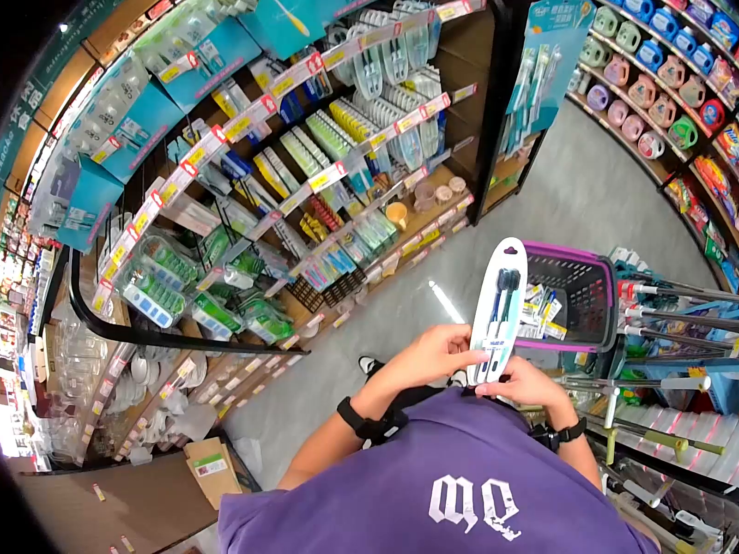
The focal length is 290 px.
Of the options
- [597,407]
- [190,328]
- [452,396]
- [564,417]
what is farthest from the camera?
[597,407]

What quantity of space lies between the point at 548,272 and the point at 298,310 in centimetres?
124.1

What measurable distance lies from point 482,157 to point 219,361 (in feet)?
4.43

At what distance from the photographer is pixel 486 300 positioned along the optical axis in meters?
0.35

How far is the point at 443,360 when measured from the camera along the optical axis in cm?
35.7

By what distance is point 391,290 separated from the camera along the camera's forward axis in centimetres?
157.7

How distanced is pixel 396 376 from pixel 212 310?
0.71 metres

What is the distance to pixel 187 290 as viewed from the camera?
753mm

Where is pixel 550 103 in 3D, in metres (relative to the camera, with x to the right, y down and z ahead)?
(0.671, -0.694, 0.790)

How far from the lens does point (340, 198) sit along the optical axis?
34.70 inches

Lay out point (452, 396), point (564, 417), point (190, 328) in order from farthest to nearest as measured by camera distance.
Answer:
point (190, 328) > point (452, 396) > point (564, 417)

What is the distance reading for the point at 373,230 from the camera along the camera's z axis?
1.21 meters

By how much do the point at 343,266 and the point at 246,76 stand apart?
886 mm

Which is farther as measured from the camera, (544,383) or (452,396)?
(452,396)

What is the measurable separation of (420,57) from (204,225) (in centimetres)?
76.2

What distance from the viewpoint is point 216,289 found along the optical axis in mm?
917

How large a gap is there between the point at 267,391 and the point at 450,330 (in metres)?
1.58

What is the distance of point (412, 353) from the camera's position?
375mm

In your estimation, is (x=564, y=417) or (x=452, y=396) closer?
(x=564, y=417)

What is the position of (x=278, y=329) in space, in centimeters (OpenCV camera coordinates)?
(-38.2, 21.4, 113.1)

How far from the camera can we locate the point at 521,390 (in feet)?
1.19

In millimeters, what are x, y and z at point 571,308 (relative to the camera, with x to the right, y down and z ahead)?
(1095, 164, 1266)
